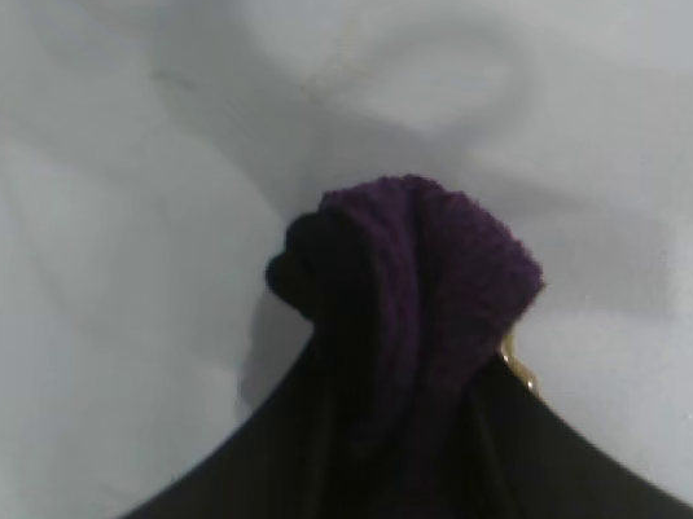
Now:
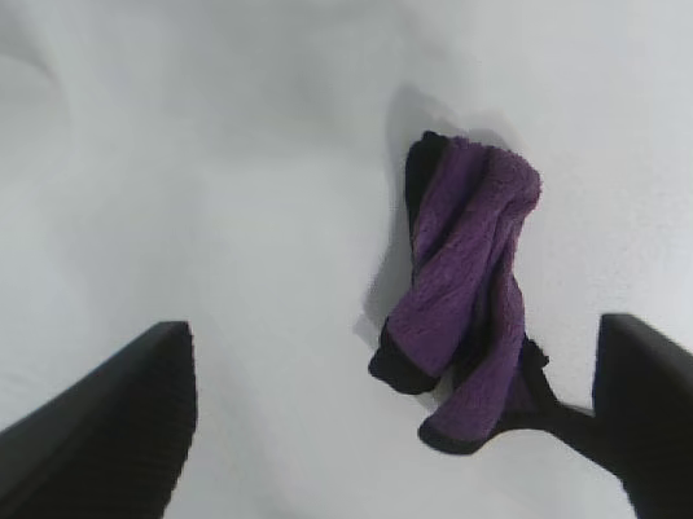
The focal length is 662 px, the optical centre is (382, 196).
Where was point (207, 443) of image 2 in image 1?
out of view
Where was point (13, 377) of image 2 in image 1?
out of view
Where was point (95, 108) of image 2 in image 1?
[54, 105]
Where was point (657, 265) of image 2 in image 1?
out of view
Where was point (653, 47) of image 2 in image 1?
out of view
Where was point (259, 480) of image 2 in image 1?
out of view
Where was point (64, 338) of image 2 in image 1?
out of view
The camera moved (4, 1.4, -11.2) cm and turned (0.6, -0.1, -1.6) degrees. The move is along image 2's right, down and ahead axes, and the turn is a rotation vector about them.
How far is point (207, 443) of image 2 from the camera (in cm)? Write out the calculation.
In image 1: out of view, so can't triangulate
Estimated depth ≈ 28.4 cm
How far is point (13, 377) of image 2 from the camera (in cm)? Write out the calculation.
In image 1: out of view, so can't triangulate
Estimated depth ≈ 29.7 cm
